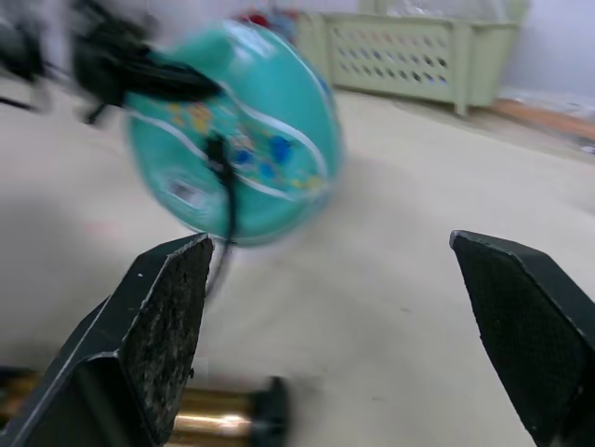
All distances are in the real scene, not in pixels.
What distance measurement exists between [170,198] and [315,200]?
109 mm

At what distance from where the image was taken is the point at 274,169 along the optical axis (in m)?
0.25

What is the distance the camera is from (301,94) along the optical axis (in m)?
0.24

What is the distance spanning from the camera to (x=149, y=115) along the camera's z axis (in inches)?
11.32

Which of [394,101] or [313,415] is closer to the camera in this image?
[313,415]

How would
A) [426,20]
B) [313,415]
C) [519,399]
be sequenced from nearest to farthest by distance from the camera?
1. [519,399]
2. [313,415]
3. [426,20]

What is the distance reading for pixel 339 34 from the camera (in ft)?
1.69

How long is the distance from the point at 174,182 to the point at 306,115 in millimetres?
112

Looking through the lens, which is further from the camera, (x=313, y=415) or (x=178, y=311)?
(x=313, y=415)

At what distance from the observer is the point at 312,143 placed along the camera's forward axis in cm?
24.6

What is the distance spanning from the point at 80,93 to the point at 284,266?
0.695 feet

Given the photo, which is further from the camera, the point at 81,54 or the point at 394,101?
the point at 394,101

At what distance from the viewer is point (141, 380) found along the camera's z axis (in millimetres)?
61

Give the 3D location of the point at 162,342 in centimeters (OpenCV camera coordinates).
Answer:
(-2.6, 2.3, 6.8)

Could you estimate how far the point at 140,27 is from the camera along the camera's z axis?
10.91 inches

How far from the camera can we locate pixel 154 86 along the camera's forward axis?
278 millimetres

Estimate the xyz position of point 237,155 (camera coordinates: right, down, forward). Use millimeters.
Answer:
(-45, -47, 266)

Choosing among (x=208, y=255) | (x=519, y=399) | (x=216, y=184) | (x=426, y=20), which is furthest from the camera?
(x=426, y=20)

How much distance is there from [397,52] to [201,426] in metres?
0.49

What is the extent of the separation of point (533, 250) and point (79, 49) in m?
0.30

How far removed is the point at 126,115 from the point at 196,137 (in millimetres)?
67

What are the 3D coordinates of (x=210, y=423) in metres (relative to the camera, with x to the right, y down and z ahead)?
(-0.046, 0.106, 0.186)

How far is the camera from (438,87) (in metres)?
0.49
